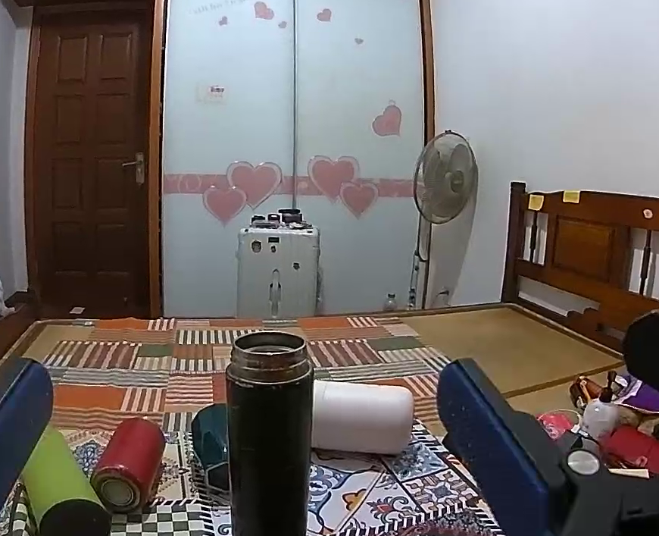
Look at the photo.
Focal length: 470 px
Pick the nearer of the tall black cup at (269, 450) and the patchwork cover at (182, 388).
the tall black cup

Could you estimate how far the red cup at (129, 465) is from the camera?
0.39 metres

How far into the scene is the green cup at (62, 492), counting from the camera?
0.31 metres

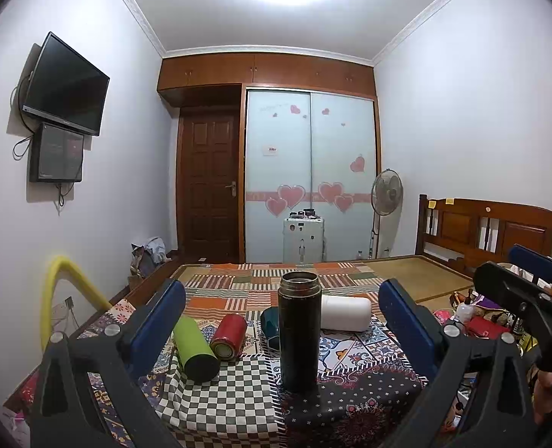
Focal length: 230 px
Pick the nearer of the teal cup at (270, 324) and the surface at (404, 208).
the teal cup at (270, 324)

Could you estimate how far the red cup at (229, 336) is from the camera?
0.42 metres

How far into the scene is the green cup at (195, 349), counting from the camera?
0.35 metres

